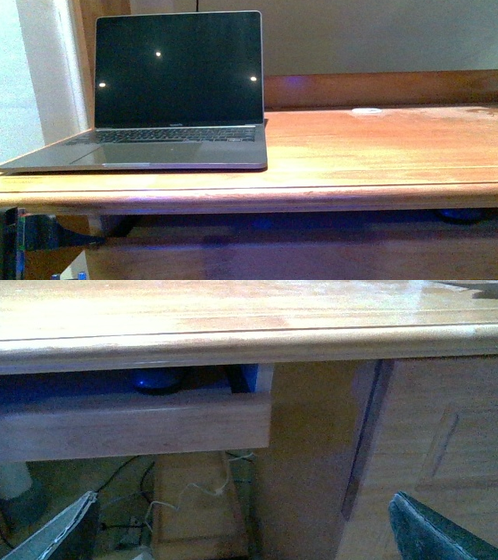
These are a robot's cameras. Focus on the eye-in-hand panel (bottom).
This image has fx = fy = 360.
How much does the wrist need to advance for the fingertips to be even with the pull-out tray at [95, 426]? Roughly is fine.
approx. 17 cm
Does the pull-out tray at [95, 426] lie left or right of the jaws?
left
